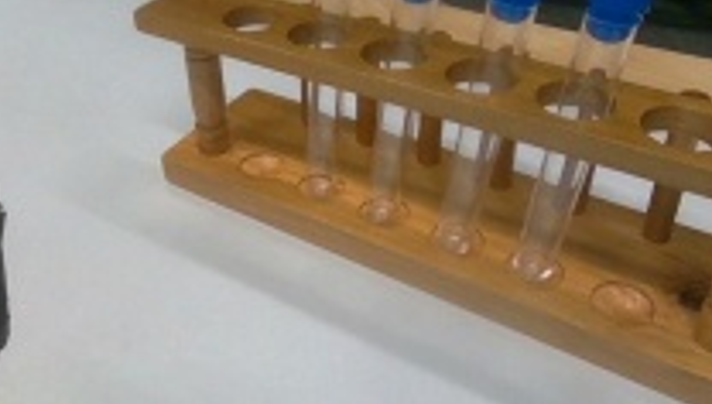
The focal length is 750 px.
**Question:** Tell me how far into the scene the wooden rack at [501, 217] sits, measured from the camera. Measure in meters.
**Answer:** 0.292 meters

**Question:** What's the distance to the spot at [213, 46] from the camera position (meters)?
**Answer:** 0.267 meters

**Question:** Which sits closer to the camera, the spot at [227, 220] or the spot at [563, 378], in this frame?
**Answer:** The spot at [563, 378]

**Question:** Calculate the distance from the wooden rack at [501, 217] to the spot at [213, 46]. Measure in meters.
**Answer:** 0.126 meters

**Question:** How far into the scene is the spot at [183, 378], counting from the camera (meters)?
**Answer:** 0.252 meters

**Question:** If I'm looking through this camera, how far away is the spot at [463, 118] (meters)?
**Answer:** 0.229 meters

**Question:** How much distance lies between the spot at [463, 118] and the spot at [183, 378], point to point (meters)?
**Answer:** 0.127 meters

**Question:** the depth at the spot at [641, 354] (meters)?
**Answer:** 0.245 meters

